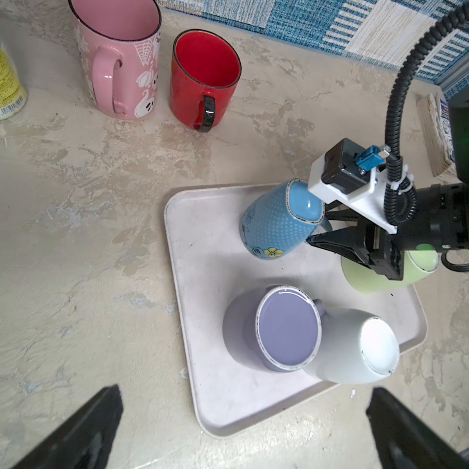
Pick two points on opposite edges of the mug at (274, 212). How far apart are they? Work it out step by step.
Actual span ≈ 7.0 cm
Endpoints: (261, 195), (299, 244)
Apparent span = √((299 - 261)² + (244 - 195)²) = 62 px
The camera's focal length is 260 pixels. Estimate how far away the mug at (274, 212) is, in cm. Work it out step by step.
Distance = focal length × actual span / apparent span = 260 × 7.0 / 62 = 29.4 cm
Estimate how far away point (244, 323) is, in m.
0.269
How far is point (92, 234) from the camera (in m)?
0.303
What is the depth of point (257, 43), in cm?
50.8
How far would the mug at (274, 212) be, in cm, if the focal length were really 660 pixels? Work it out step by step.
Distance = focal length × actual span / apparent span = 660 × 7.0 / 62 = 74.5 cm
